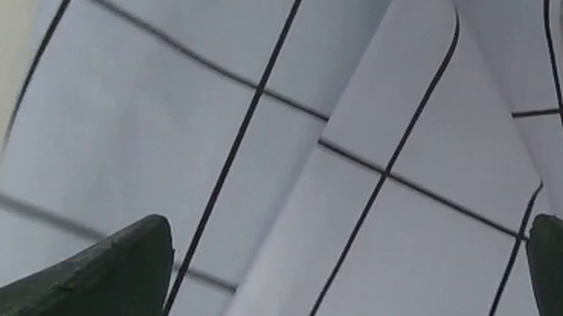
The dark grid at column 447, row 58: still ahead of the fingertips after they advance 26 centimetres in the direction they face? No.
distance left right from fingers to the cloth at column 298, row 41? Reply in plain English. Measured sideways from the fingers, the position of the cloth at column 298, row 41 is 2 centimetres to the left.
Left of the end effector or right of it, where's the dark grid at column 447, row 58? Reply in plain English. From the hand's current position, the dark grid at column 447, row 58 is to the right.
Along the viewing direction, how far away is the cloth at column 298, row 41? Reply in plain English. The cloth at column 298, row 41 sits 26 centimetres from the camera.
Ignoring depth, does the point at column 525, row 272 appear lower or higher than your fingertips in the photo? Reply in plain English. In the photo, the point at column 525, row 272 appears lower than the fingertips.
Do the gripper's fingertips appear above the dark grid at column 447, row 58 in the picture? No.
